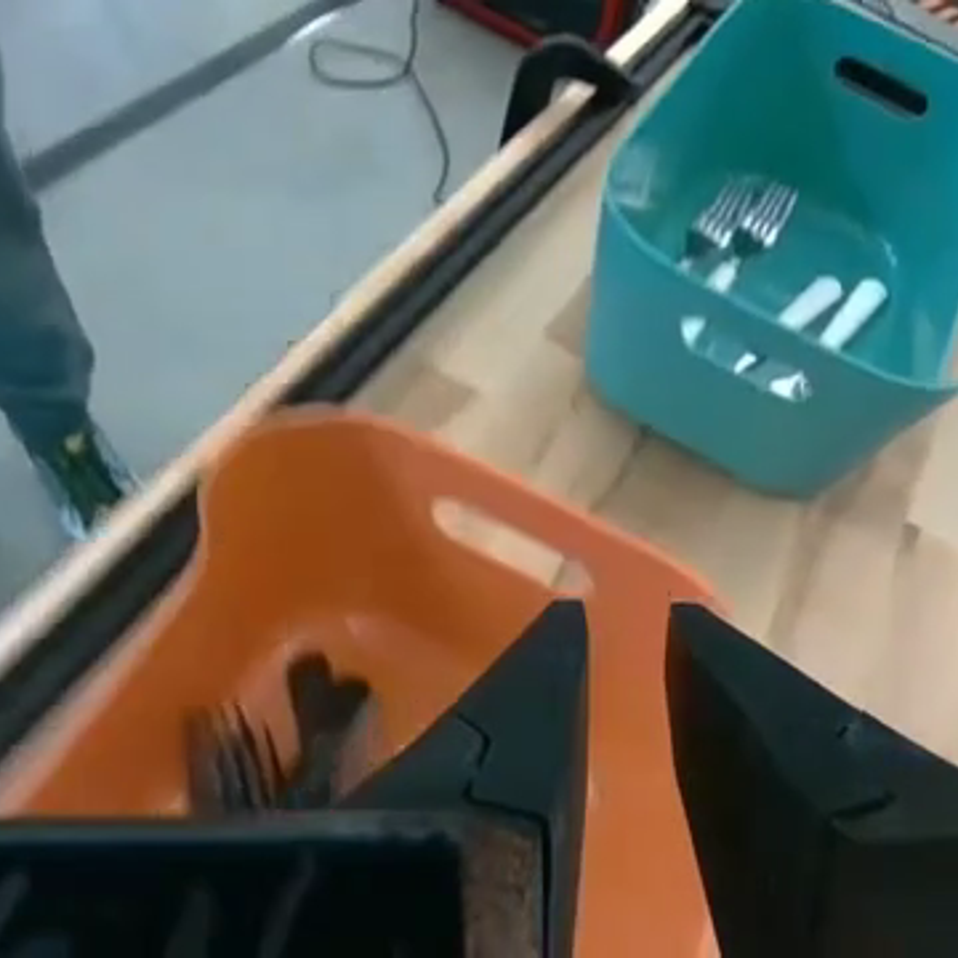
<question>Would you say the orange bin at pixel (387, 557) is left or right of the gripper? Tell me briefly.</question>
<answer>I'm going with left.</answer>
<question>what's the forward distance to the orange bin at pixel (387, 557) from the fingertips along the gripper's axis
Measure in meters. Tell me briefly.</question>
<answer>0.205 m along the approach axis.</answer>
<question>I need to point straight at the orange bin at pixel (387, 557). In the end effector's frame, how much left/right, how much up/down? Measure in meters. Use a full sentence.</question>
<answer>The gripper should go 0.073 m to the left and 0.082 m down.</answer>
